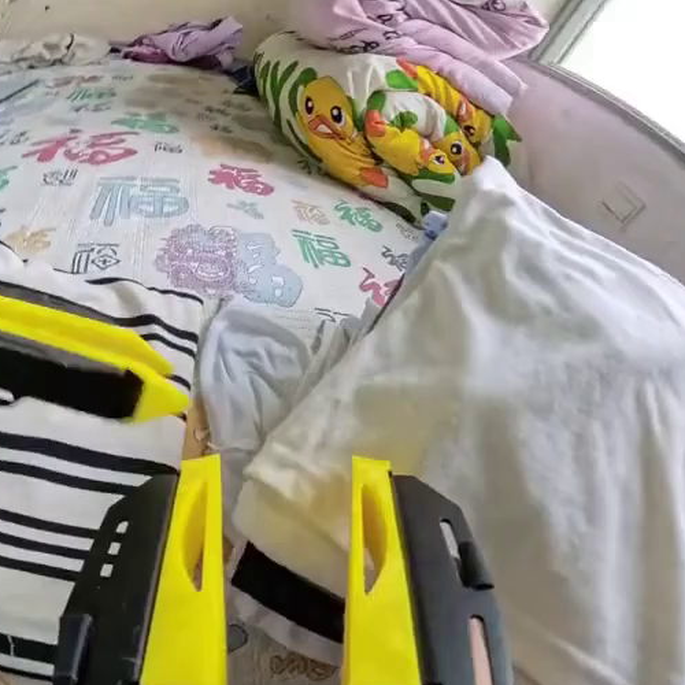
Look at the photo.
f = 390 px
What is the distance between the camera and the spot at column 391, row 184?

Roughly 905 mm.

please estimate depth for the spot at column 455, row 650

Roughly 54 mm.

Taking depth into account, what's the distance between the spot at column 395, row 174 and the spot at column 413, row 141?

Roughly 92 mm.

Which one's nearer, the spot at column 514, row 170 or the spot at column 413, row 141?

The spot at column 413, row 141.

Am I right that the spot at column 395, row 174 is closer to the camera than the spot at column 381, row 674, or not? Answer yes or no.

No.

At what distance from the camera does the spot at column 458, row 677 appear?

Roughly 49 mm.

